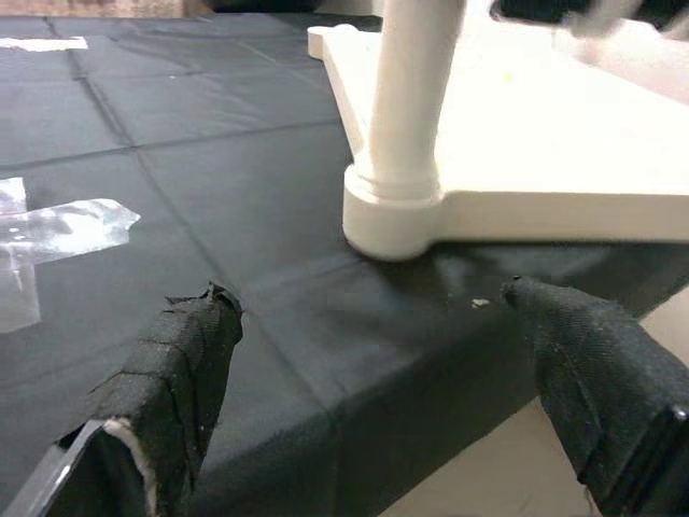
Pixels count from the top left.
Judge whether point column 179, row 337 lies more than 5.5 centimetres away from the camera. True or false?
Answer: true
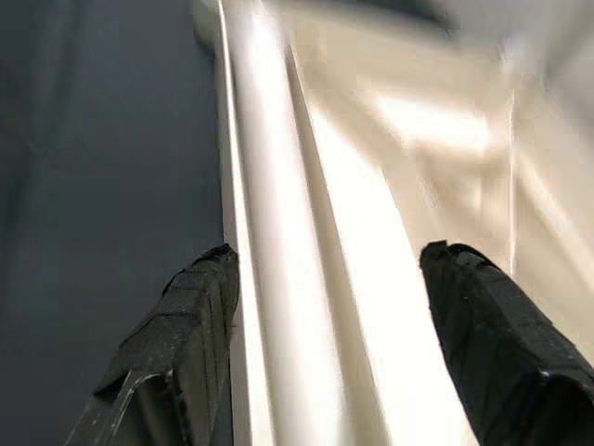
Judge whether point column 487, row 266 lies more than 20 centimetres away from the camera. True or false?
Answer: false
